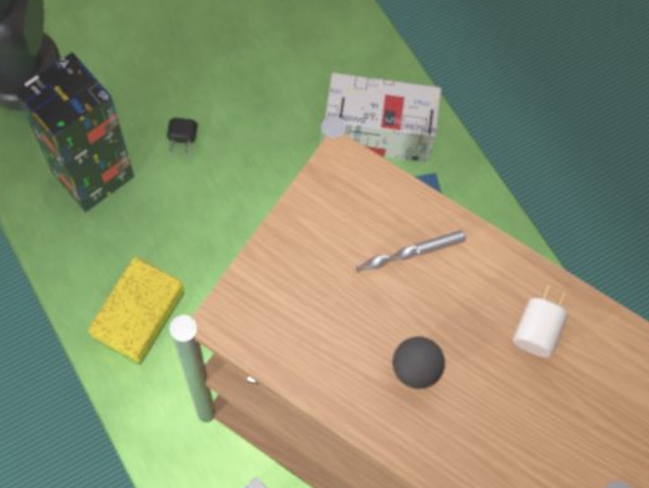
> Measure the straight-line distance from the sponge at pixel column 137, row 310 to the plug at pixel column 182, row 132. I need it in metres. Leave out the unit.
0.23
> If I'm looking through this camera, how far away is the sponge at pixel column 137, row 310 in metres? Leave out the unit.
1.14
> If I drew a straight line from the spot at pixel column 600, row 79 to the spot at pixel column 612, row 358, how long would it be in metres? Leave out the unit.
1.60
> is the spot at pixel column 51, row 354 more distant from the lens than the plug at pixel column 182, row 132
Yes
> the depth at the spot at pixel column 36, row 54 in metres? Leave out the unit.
1.22
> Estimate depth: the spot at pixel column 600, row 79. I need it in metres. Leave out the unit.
2.31
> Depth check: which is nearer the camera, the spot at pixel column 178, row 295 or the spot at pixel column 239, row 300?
spot at pixel column 239, row 300
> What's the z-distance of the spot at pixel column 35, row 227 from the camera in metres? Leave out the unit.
1.20
